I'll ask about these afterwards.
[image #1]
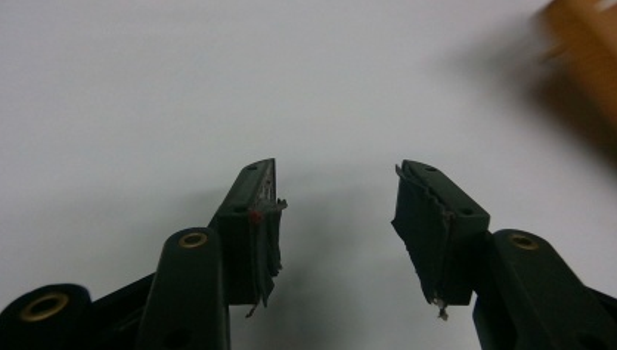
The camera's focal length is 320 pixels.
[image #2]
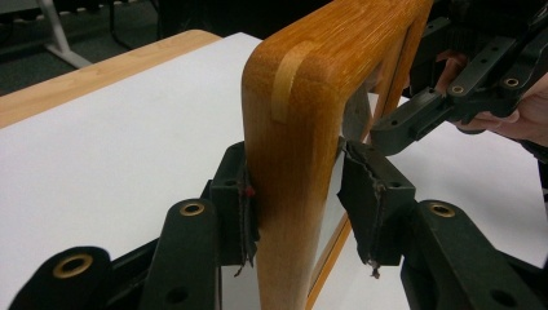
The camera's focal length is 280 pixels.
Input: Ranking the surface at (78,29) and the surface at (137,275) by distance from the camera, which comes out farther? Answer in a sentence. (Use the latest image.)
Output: Between the surface at (78,29) and the surface at (137,275), the greater distance from the camera belongs to the surface at (78,29).
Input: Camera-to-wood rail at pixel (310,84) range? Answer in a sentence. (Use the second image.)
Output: Along the camera's viewing axis, the wood rail at pixel (310,84) is 5.9 centimeters out.
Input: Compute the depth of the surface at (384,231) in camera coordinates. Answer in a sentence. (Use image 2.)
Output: The camera is separated from the surface at (384,231) by 7.0 centimeters.
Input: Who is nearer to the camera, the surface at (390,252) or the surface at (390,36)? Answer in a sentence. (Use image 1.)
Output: Looking at the surface at (390,252) and the surface at (390,36), the camera sits closer to the surface at (390,252).
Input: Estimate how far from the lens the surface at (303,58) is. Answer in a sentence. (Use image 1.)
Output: The camera sees the surface at (303,58) at a depth of 19.9 centimeters.
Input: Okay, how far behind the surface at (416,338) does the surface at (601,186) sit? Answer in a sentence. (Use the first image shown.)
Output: The range offset of the surface at (601,186) beyond the surface at (416,338) is 4.6 centimeters.
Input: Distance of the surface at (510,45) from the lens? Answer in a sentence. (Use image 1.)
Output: In camera coordinates, the surface at (510,45) has a depth of 22.6 centimeters.
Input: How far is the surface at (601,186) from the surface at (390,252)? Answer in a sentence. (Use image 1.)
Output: The surface at (601,186) and the surface at (390,252) are 12.4 centimeters apart.
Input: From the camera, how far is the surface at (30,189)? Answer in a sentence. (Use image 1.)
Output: The camera is separated from the surface at (30,189) by 13.7 centimeters.
